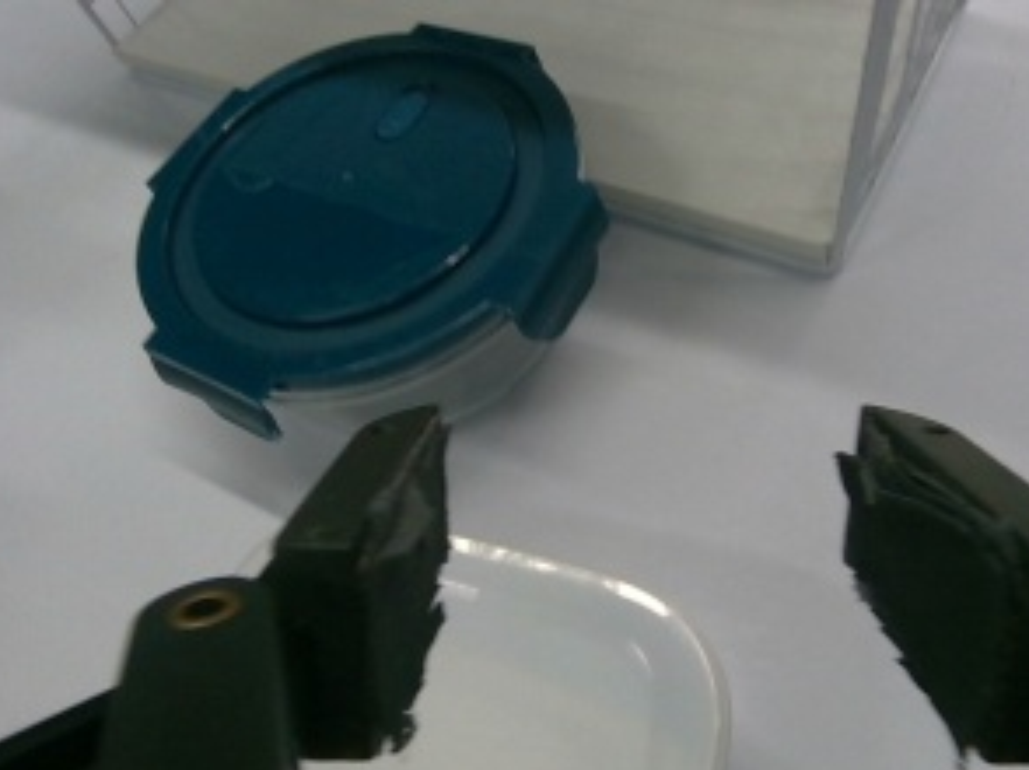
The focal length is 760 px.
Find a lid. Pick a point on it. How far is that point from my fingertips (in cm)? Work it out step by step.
Where the fingertips would meet: pixel (643, 463), depth ~ 11.2 cm
Lid: pixel (376, 222), depth ~ 23.3 cm
Forward = object depth - fingertip depth = 23.3 - 11.2 = 12.1 cm
Right of the fingertips ~ -7.2 cm
Down from the fingertips ~ -6.7 cm
Distance = sqrt(forward**2 + right**2 + down**2) = sqrt(12.1**2 + (-7.2)**2 + (-6.7)**2) = 15.6 cm
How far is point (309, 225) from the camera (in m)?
0.237
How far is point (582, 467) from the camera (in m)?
0.261
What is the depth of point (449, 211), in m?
0.230
